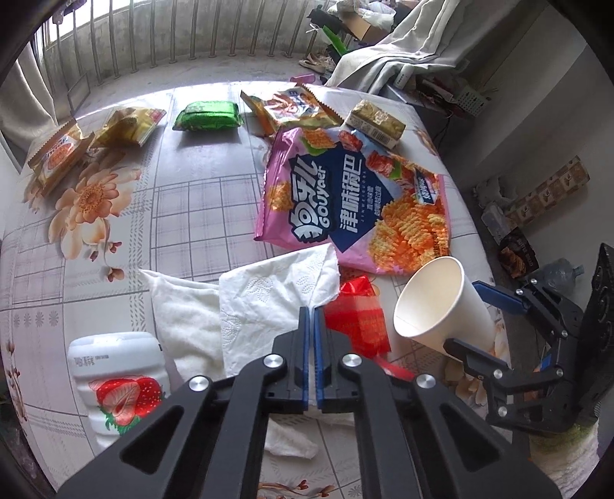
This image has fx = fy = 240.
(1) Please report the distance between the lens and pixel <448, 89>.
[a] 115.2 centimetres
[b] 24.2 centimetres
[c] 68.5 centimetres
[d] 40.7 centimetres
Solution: [c] 68.5 centimetres
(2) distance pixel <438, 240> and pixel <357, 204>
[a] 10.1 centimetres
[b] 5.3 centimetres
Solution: [a] 10.1 centimetres
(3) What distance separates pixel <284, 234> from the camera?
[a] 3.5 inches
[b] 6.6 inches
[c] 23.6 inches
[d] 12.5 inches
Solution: [b] 6.6 inches
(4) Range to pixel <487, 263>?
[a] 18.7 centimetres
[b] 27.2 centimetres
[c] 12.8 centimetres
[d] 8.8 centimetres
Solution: [b] 27.2 centimetres
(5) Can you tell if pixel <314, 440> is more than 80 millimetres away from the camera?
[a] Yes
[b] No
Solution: [a] Yes
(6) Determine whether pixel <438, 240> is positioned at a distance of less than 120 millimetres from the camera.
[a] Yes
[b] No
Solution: [b] No
